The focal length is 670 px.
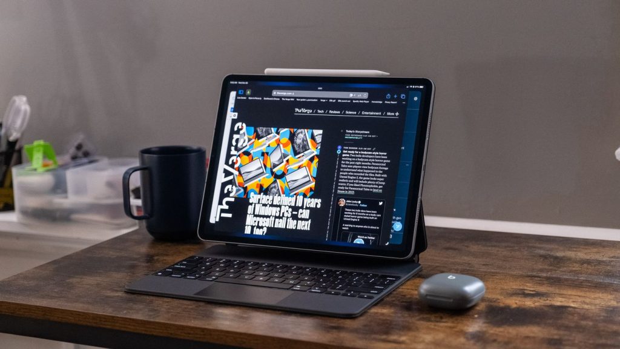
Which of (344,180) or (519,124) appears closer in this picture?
(344,180)

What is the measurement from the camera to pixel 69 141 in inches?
76.5

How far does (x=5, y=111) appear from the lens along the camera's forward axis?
6.60 feet

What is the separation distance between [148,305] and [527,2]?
3.50ft

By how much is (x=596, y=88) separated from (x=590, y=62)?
57mm

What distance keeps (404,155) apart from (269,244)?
0.25 m

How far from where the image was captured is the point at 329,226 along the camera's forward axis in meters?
1.03

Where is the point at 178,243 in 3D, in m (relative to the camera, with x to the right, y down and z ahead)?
(-0.23, 0.12, 1.16)

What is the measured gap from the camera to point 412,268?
0.98 meters

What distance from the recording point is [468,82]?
5.04ft

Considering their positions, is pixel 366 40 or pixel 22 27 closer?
pixel 366 40

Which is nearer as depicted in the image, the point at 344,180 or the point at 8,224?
the point at 344,180

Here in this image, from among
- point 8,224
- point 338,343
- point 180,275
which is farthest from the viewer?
point 8,224

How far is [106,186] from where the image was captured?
1.66 meters

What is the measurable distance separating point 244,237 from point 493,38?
2.60 feet

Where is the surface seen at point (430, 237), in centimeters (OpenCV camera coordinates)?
(22, 11, 121)

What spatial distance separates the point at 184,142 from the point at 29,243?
1.55 feet

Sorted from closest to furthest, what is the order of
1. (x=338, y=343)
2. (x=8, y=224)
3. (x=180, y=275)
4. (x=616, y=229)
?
(x=338, y=343)
(x=180, y=275)
(x=616, y=229)
(x=8, y=224)

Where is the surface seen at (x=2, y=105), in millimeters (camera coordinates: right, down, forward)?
(-928, -209, 2016)

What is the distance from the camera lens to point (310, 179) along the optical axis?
3.46ft

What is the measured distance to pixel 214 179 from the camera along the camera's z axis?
111 cm

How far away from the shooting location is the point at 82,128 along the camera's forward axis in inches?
76.4

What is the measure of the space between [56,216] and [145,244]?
26.2 inches
